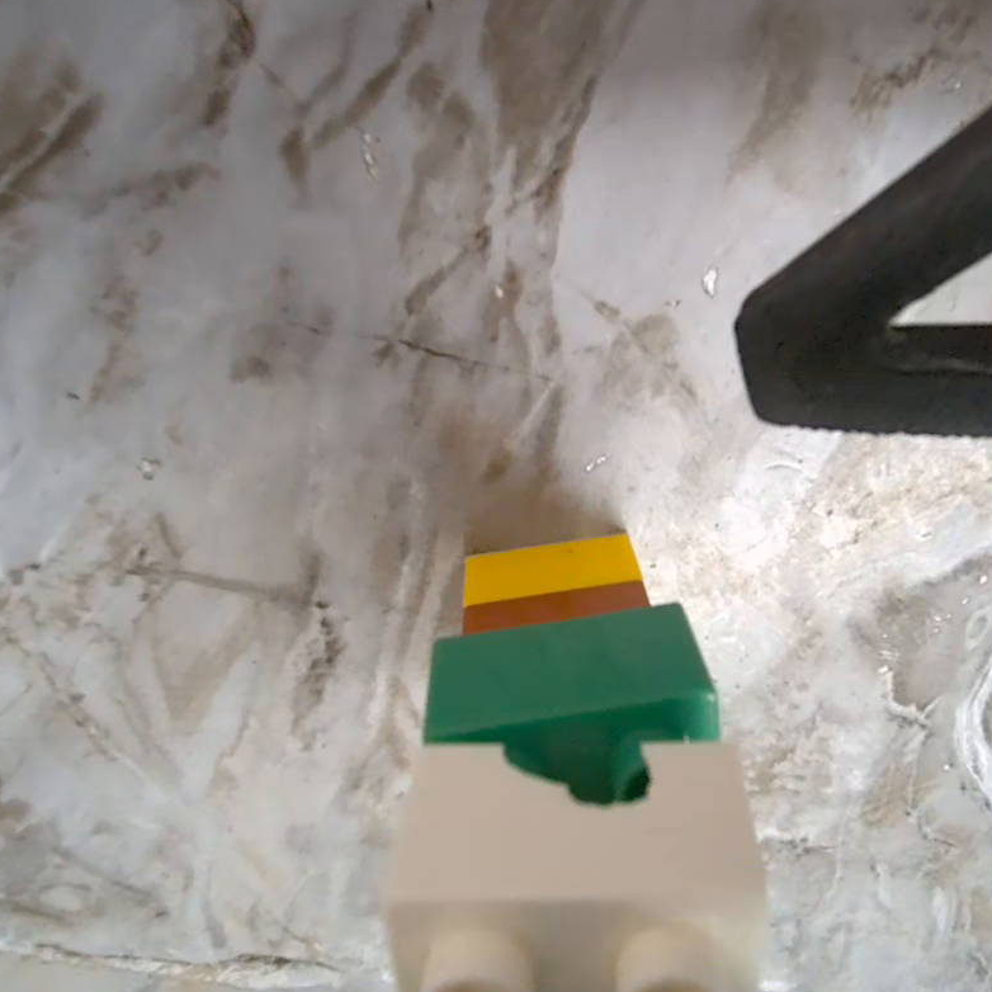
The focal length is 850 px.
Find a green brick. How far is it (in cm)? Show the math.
Location: (580, 688)
Edges: (423, 737), (714, 692)
Size in the image = √((714 - 423)² + (737 - 692)²) = 294 px
Physical size ≈ 3.1 cm
Distance from the camera = focal length × physical size / size in the image = 850 × 3.1 / 294 = 9.0 cm
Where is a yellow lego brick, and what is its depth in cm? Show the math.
Location: (596, 561)
Edges: (465, 581), (636, 557)
Size in the image = √((636 - 465)² + (581 - 557)²) = 173 px
Physical size ≈ 3.1 cm
Distance from the camera = focal length × physical size / size in the image = 850 × 3.1 / 173 = 15.2 cm
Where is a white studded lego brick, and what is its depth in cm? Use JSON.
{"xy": [580, 931], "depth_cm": 7.0}
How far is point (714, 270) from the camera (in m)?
0.15
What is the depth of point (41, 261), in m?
0.14
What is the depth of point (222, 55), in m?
0.13
